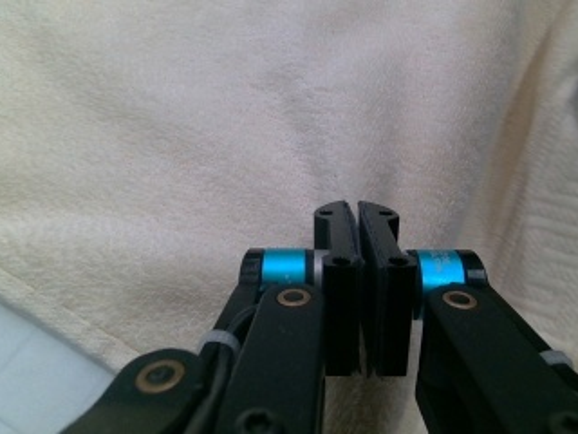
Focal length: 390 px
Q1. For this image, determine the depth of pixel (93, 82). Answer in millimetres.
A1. approx. 161 mm

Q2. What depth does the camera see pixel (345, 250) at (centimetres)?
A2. approx. 8 cm

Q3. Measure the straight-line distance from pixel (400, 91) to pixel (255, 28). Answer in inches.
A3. approx. 3 in

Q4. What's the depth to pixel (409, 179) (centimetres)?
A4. approx. 13 cm

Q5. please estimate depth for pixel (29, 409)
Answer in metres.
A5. approx. 0.10 m

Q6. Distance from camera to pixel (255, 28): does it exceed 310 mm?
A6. no

